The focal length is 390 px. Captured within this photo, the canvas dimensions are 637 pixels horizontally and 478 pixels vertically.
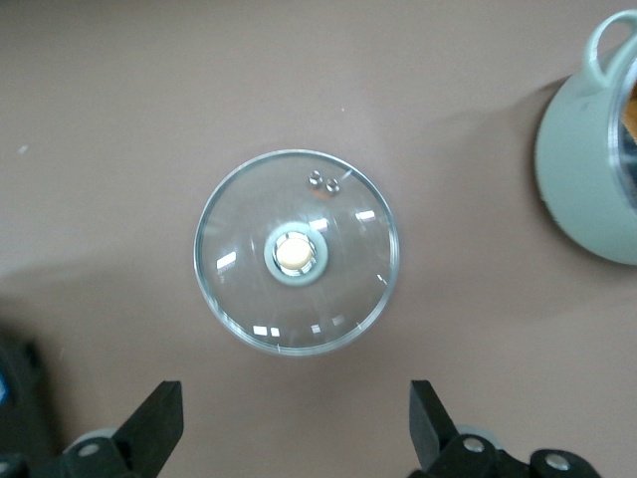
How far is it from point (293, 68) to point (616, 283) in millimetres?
464

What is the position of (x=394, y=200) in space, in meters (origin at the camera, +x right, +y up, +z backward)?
(0.086, 0.050, -0.455)

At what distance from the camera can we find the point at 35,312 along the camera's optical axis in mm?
447

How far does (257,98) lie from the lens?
450mm

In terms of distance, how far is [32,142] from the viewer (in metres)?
0.446

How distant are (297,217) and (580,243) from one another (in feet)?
1.063

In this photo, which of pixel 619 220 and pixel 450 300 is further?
pixel 450 300

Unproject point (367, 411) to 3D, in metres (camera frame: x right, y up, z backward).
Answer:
(0.055, -0.199, -0.455)

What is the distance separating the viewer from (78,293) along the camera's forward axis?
44.8 centimetres

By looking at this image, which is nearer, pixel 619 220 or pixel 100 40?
pixel 619 220

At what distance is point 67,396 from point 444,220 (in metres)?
0.490

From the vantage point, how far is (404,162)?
45.4 cm

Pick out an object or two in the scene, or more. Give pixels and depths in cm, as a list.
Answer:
- lid [240,289]: 45.1 cm

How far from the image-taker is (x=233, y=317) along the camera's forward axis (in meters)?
0.451

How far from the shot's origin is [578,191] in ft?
1.254

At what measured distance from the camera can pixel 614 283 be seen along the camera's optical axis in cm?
45.9

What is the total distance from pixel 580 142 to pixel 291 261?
1.028 feet
